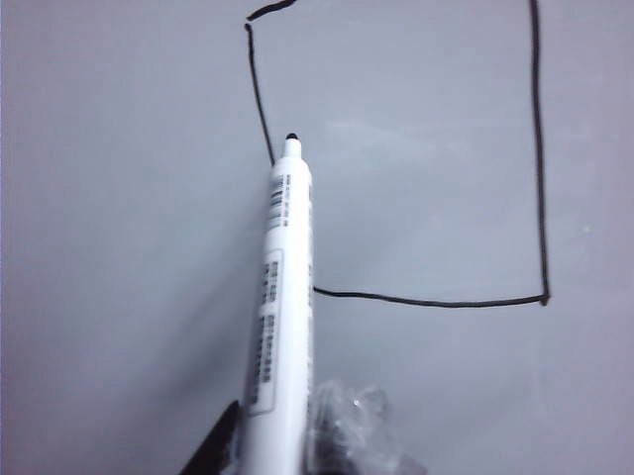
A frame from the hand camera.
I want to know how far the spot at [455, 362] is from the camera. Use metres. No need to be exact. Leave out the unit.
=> 0.19
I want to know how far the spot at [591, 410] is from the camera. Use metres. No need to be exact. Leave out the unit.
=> 0.18
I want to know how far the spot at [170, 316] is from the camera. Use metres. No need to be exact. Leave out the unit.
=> 0.22
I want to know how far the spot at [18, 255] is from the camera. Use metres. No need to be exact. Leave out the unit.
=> 0.23
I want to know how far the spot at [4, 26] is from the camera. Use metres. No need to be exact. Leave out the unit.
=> 0.18
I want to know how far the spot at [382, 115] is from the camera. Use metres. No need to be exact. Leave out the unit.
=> 0.16
